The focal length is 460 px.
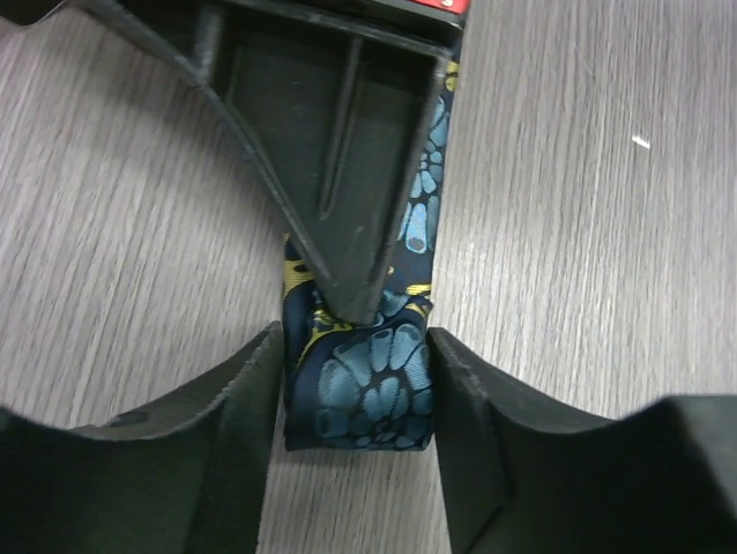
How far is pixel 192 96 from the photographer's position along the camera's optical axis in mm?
165

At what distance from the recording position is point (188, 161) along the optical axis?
160 mm

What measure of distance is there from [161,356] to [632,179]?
19.4 centimetres

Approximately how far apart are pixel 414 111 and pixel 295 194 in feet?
0.130

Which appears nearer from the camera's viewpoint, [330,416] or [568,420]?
[568,420]

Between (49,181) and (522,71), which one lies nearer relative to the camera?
(49,181)

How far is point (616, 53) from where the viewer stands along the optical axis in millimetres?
199

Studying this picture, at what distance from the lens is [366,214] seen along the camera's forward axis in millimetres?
127

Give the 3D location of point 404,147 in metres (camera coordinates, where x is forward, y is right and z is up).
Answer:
(0.125, 0.010, 0.036)

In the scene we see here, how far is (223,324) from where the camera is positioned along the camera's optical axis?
15.1 cm

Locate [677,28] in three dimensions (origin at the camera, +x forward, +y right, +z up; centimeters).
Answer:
(20.7, 14.2, 11.5)

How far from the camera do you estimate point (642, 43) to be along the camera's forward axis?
20.2 cm

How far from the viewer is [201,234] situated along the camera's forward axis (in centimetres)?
15.6

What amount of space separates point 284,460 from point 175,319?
0.191 ft

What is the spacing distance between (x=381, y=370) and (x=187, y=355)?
0.218ft

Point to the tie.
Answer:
(369,399)

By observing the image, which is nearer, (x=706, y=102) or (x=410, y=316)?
(x=410, y=316)

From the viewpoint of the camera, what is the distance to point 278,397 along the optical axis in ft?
0.447
